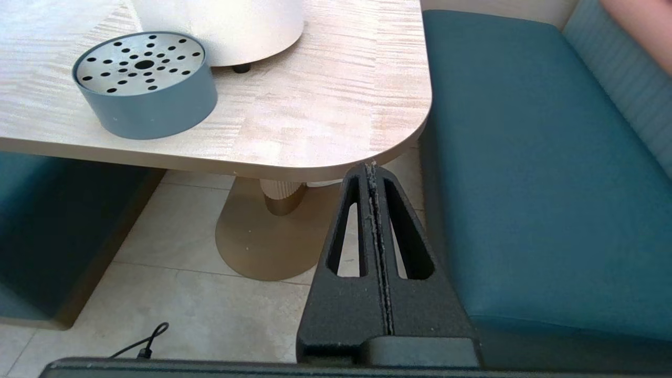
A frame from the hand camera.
Prompt: i need the depth for pixel <24, 363>
In centimetres, please.
Response: Roughly 86.6 cm

Prompt: Need the closer of pixel <166, 218> and pixel <478, 277> to the camera.
Response: Pixel <478, 277>

Prompt: Distance of pixel <588, 202> from the lens in centimetres?
Response: Roughly 62.3 cm

Prompt: How far is pixel <617, 238> from where the picture was taken in centimetres?
Response: Roughly 57.9 cm

Prompt: Can you tell how much farther the camera is from pixel <631, 115> than from pixel <618, 266> in centimetres?
Response: Roughly 26.8 cm

Prompt: How far from pixel <617, 238> is pixel <478, 277> in centimetres?
Response: Roughly 27.5 cm

